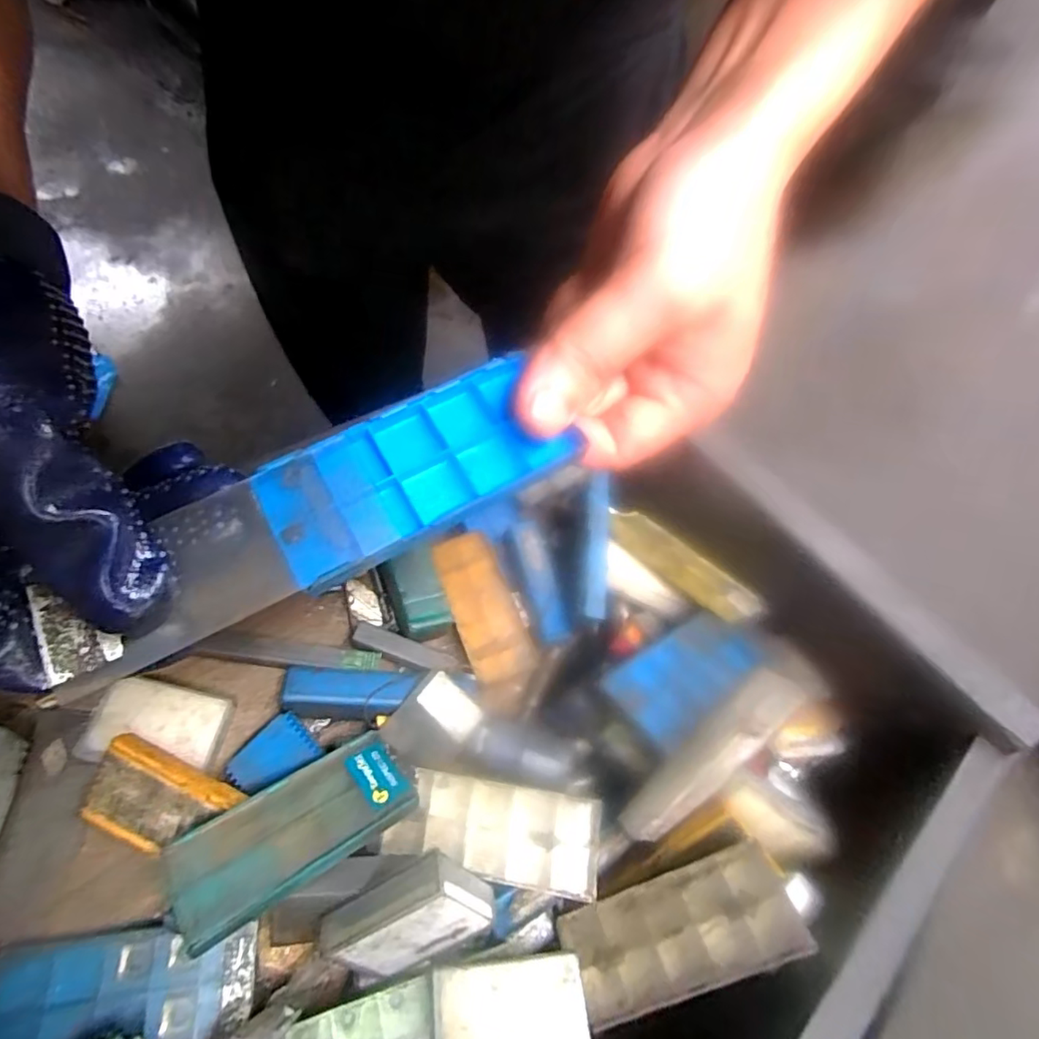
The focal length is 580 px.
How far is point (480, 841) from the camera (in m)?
0.252
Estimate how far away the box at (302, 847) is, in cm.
24.8
